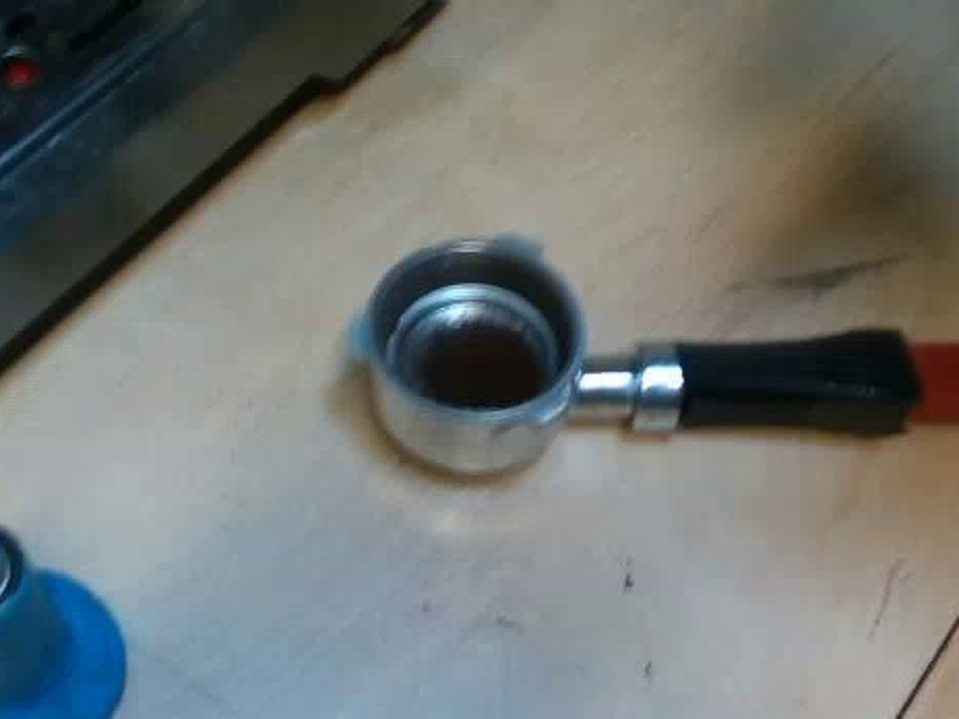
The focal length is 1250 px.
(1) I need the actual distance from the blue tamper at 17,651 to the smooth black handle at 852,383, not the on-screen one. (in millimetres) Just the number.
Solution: 235
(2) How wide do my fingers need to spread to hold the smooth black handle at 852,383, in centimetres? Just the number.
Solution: 2.5
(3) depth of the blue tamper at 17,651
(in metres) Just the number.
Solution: 0.273
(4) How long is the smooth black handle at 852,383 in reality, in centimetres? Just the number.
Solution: 6.8
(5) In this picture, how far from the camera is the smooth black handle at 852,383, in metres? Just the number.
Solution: 0.361
